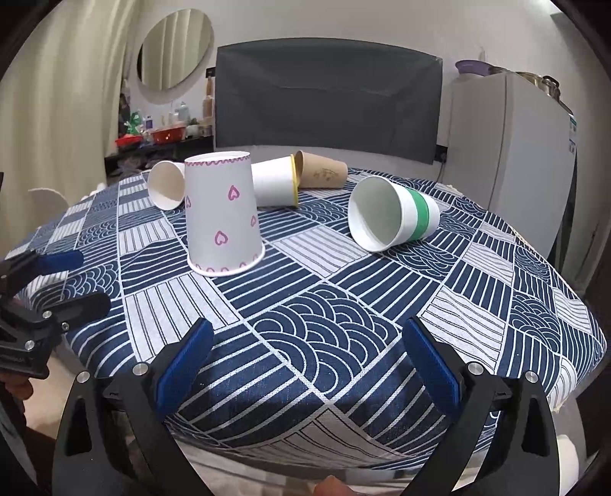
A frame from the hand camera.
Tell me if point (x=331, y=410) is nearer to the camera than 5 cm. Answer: No.
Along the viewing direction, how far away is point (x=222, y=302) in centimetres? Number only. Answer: 15.5
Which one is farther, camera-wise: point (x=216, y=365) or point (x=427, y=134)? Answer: point (x=427, y=134)
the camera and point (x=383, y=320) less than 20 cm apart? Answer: Yes.
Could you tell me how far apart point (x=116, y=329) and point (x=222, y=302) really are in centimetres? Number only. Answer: 8.4
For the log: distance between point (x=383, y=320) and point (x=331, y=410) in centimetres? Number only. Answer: 7.4
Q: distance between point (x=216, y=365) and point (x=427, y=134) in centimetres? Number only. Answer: 125.6
